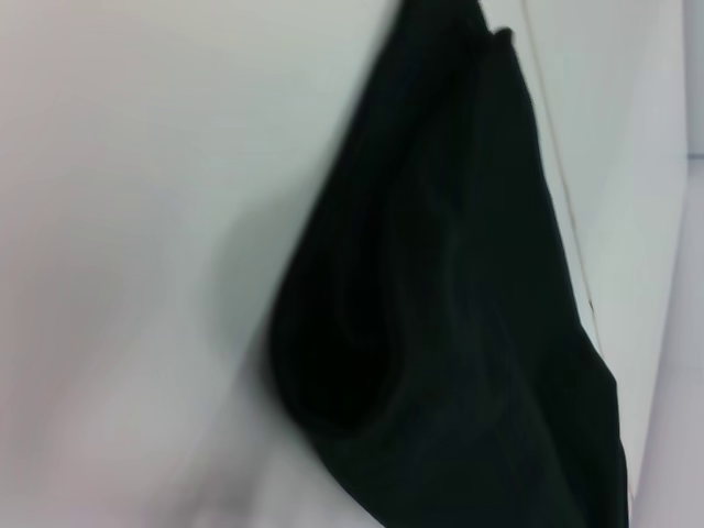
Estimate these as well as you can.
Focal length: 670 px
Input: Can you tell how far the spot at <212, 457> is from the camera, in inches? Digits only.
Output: 6.6
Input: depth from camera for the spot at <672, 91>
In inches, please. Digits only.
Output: 35.3
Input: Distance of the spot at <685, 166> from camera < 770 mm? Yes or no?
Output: No
